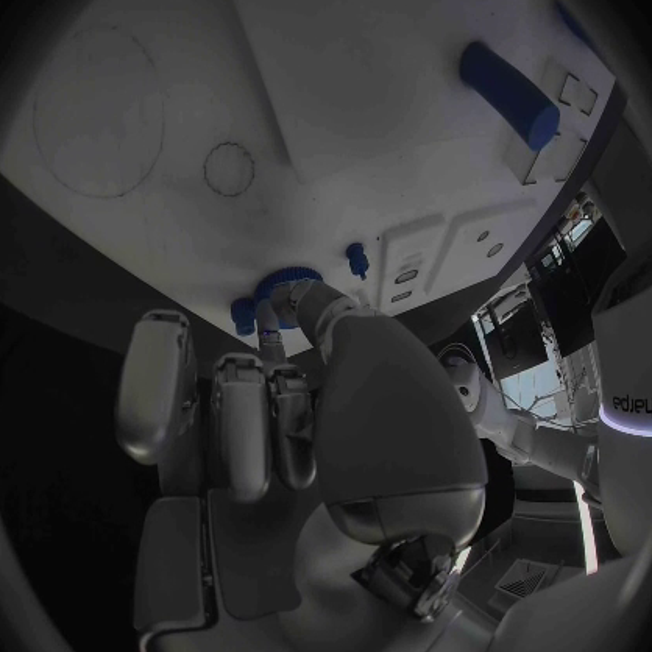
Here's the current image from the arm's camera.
What depth would a depth sensor at the camera report for pixel (161, 214)?
A: 0.16m B: 0.08m
B
What's the z-distance of pixel (306, 108) from the camera?
A: 0.04m B: 0.09m C: 0.06m D: 0.03m
C
Checking: how far is pixel (264, 177) from my camera right now?
A: 0.05m B: 0.09m C: 0.30m D: 0.16m
B
What depth does the camera see pixel (437, 322) at?
A: 0.23m B: 0.43m
B
which one closer to camera, pixel (178, 180) or pixel (367, 208)?
A: pixel (367, 208) B: pixel (178, 180)
B
Give me the range from the camera to pixel (220, 333).
A: 0.20m B: 0.37m C: 0.11m
A
Distance between pixel (306, 108) and pixel (437, 322) please
A: 0.26m B: 0.45m C: 0.14m D: 0.08m
B
